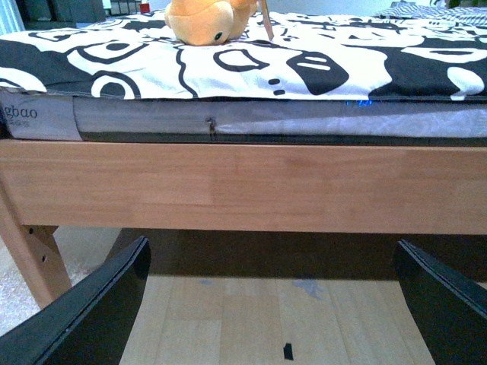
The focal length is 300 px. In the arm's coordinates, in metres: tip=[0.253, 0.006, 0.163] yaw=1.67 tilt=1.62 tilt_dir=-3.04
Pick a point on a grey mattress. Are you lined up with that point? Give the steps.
Grey mattress: pixel (304, 122)
Where the gripper would land if lowered straight down: below the image
Error right in the image: about 0.077 m
Error up in the image: about 0.321 m
Image right, in the arm's axes = (cos(yaw), sin(yaw)) = (cos(1.67), sin(1.67)) = (-0.099, 0.995)
Image up, in the arm's axes = (-sin(yaw), cos(yaw)) = (-0.995, -0.099)
Move = error right * image right + error up * image up = 0.077 * (-0.099, 0.995) + 0.321 * (-0.995, -0.099) = (-0.327, 0.045) m
New position = tip + move = (0.253, 0.006) + (-0.327, 0.045) = (-0.074, 0.051) m
Distance to move = sqrt((-0.327)^2 + 0.045^2) = 0.330 m
Lined up (within 0.02 m)? 0.330 >= 0.02, so no
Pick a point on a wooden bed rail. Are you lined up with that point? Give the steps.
Wooden bed rail: pixel (243, 186)
Where the gripper would land if lowered straight down: below the image
Error right in the image: about -0.002 m
Error up in the image: about 0.325 m
Image right, in the arm's axes = (cos(yaw), sin(yaw)) = (cos(1.67), sin(1.67)) = (-0.099, 0.995)
Image up, in the arm's axes = (-sin(yaw), cos(yaw)) = (-0.995, -0.099)
Move = error right * image right + error up * image up = -0.002 * (-0.099, 0.995) + 0.325 * (-0.995, -0.099) = (-0.323, -0.034) m
New position = tip + move = (0.253, 0.006) + (-0.323, -0.034) = (-0.070, -0.028) m
Distance to move = sqrt((-0.323)^2 + (-0.034)^2) = 0.325 m
Lined up (within 0.02 m)? 0.325 >= 0.02, so no
